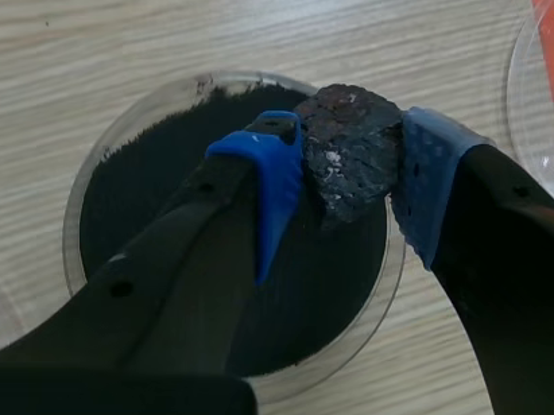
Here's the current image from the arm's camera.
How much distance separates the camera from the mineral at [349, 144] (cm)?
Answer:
13.3cm
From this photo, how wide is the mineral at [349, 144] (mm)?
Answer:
26mm
